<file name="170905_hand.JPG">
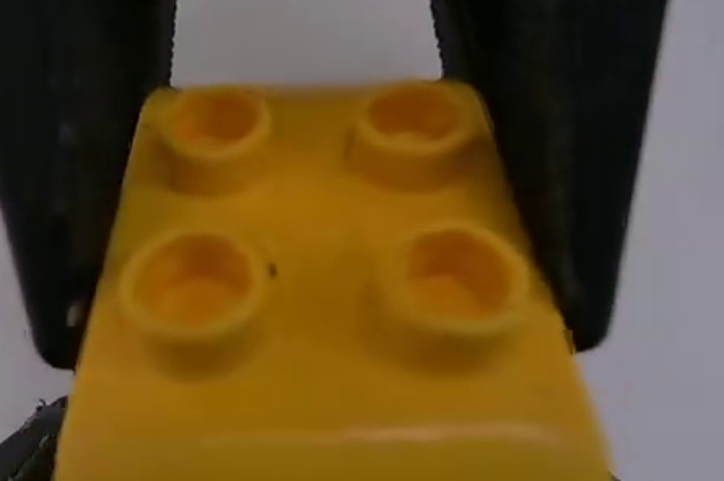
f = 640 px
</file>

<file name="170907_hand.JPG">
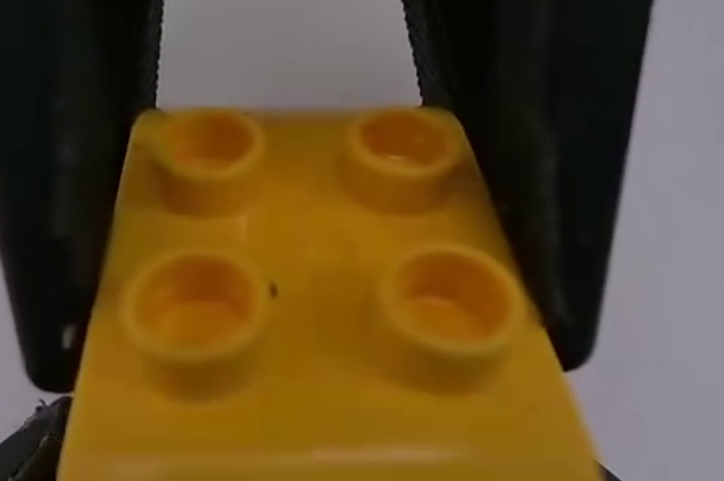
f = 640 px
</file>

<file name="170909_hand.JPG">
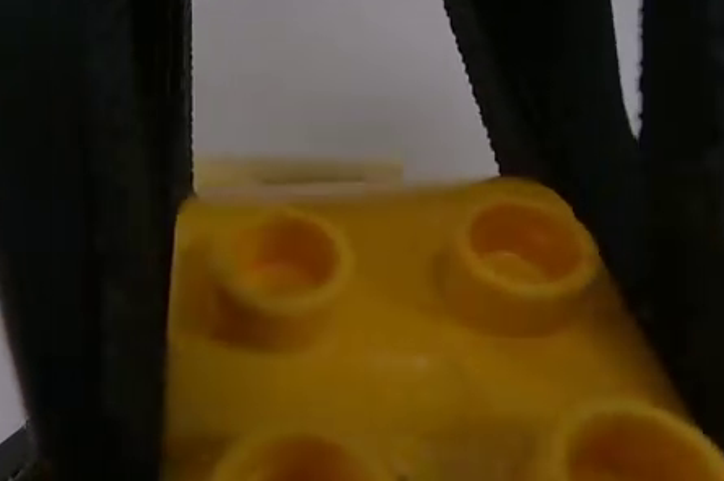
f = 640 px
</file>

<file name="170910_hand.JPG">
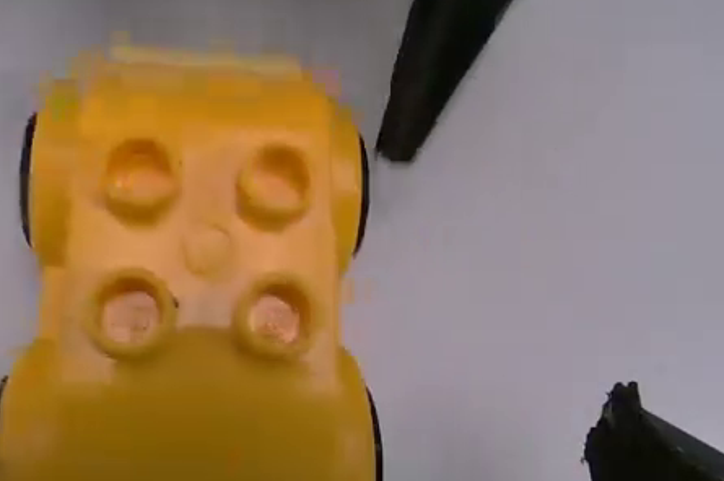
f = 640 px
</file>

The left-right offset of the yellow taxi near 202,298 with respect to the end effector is 1 centimetre to the left.
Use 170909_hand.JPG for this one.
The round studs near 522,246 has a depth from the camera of 5 centimetres.
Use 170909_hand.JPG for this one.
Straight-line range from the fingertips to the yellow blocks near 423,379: 5 centimetres.
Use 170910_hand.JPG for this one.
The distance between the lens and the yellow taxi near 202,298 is 8 centimetres.
